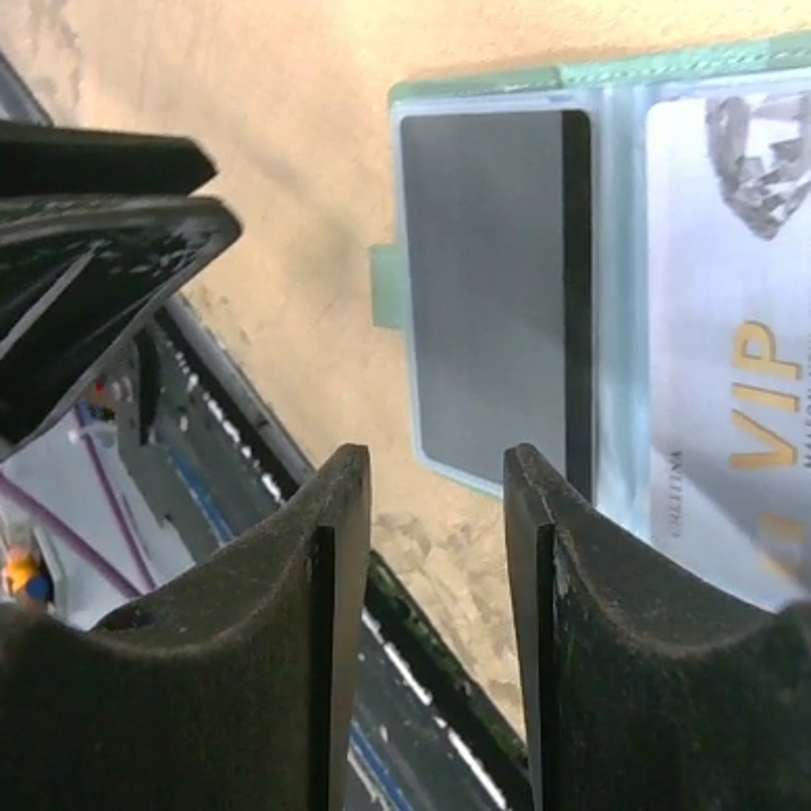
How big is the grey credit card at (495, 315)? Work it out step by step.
Real span: about 8.6 cm
Edges: (495, 113), (495, 487)
Span in the image = 487 - 113 = 374 px
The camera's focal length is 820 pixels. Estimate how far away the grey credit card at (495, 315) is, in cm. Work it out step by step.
Depth = focal length * real span / span in the image = 820 * 8.6 / 374 = 18.9 cm
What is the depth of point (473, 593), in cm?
24.0
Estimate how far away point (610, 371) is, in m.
0.17
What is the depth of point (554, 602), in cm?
8.4
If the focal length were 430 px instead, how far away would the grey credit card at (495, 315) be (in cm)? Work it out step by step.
Depth = focal length * real span / span in the image = 430 * 8.6 / 374 = 9.9 cm
